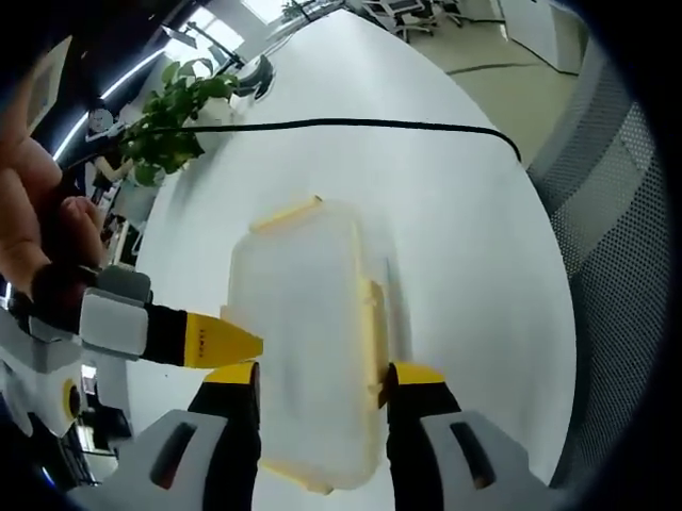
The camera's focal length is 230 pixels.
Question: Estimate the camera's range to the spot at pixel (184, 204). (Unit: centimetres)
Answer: Somewhere near 49.5 centimetres.

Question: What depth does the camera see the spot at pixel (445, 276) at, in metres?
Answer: The camera is 0.153 metres from the spot at pixel (445, 276).

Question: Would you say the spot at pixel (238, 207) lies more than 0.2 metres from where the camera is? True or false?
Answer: True

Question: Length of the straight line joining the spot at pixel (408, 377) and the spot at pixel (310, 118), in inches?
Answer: Looks like 14.2 inches.

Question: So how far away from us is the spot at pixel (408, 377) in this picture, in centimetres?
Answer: I'd say 8.8 centimetres.

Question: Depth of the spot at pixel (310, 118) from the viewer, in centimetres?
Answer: About 31.0 centimetres from the camera.

